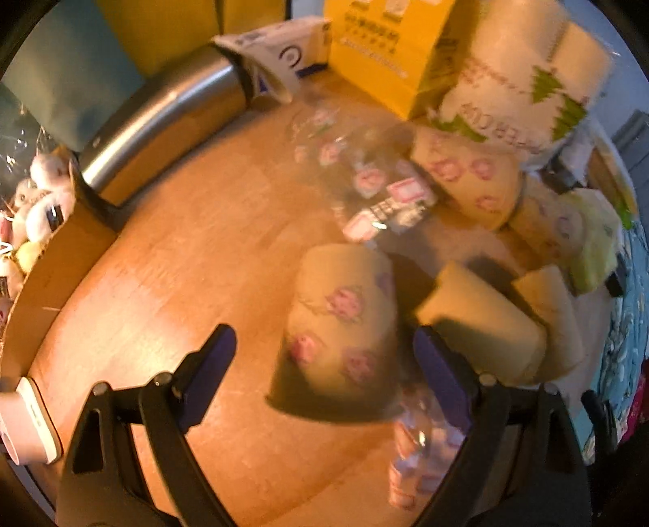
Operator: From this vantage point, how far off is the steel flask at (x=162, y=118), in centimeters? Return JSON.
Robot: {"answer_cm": 13.7}
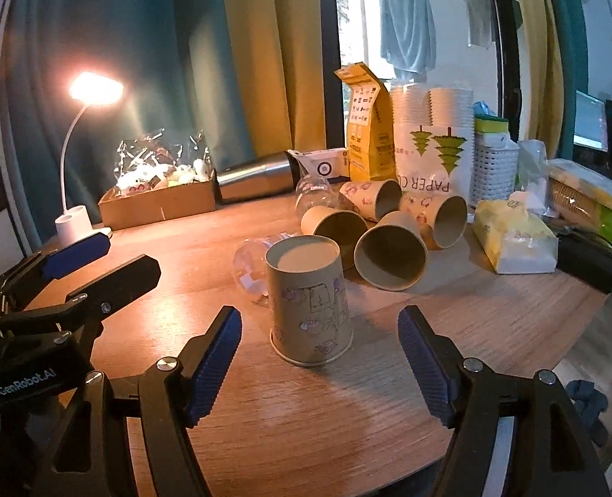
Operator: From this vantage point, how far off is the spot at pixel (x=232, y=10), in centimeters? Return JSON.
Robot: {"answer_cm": 36.7}
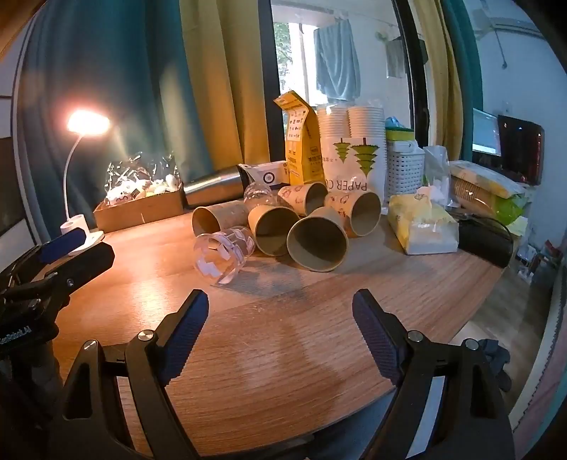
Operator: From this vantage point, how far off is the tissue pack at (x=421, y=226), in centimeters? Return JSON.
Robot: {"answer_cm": 25.3}
